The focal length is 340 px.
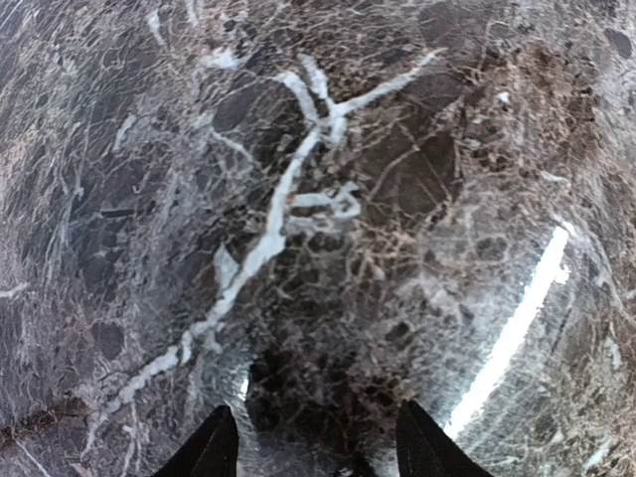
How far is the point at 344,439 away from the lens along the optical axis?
0.100 meters

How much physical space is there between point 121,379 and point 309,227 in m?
0.094

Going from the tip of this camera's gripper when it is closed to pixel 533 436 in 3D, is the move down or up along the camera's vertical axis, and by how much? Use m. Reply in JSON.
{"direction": "down", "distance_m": 0.017}

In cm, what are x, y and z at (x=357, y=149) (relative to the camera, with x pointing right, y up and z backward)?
(1.5, 2.8, -10.2)

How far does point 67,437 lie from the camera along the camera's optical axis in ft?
0.385

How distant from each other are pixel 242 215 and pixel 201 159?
25 millimetres

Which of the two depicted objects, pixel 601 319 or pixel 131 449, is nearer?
pixel 601 319

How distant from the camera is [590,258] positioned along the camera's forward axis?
90 mm

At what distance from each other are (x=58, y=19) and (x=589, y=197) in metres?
0.264

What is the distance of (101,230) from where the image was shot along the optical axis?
0.115 metres

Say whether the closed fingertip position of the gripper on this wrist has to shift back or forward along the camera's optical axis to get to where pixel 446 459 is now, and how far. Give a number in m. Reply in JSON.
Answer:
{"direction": "back", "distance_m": 0.033}

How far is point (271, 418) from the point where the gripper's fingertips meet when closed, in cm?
2.0

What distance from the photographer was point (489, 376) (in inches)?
3.72

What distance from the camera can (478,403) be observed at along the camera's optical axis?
9.5 cm

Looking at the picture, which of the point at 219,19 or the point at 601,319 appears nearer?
the point at 601,319

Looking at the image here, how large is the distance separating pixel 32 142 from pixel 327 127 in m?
0.143

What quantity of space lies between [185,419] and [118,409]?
3.3 centimetres

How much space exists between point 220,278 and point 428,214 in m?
0.069

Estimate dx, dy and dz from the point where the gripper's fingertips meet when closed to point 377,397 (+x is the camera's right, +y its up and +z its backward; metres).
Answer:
(0.019, 0.004, -0.007)

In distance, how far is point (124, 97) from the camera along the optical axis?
115mm

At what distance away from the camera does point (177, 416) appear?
0.109 m

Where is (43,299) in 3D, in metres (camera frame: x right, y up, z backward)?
(-0.120, -0.027, -0.119)

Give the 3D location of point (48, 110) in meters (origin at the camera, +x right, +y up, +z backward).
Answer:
(-0.126, 0.062, -0.122)

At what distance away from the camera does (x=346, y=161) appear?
0.103 m
